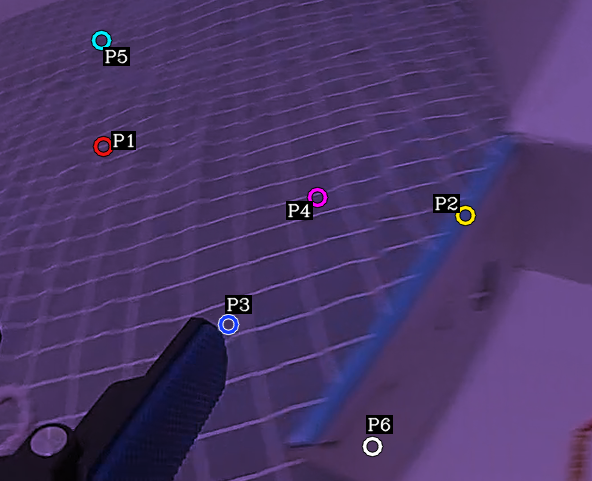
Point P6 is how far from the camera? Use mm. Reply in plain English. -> I'd estimate 256 mm.
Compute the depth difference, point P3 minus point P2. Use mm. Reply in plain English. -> My estimate is 136 mm.
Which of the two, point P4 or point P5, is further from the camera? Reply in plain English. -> My answer is point P5.
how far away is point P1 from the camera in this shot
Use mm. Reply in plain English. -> Point P1 sits about 689 mm away.
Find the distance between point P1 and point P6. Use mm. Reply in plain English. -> I'd say 564 mm.
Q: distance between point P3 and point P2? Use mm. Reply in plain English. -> Somewhere around 209 mm.
